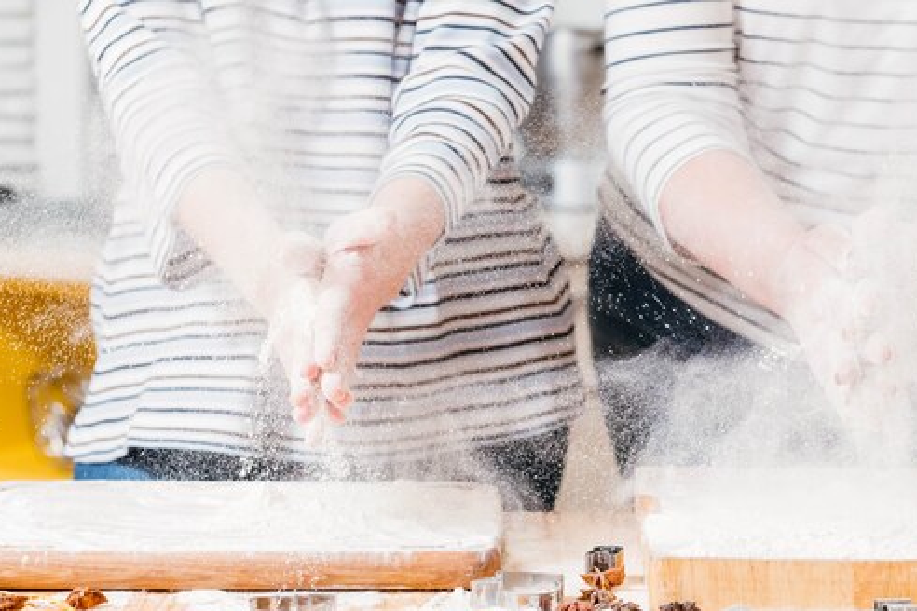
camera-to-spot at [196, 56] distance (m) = 1.9
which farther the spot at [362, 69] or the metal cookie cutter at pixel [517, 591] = spot at [362, 69]
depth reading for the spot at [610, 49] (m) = 2.0
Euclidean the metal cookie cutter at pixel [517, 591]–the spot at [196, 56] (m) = 0.5
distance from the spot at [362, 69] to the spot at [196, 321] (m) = 0.2
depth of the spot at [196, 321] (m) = 2.0
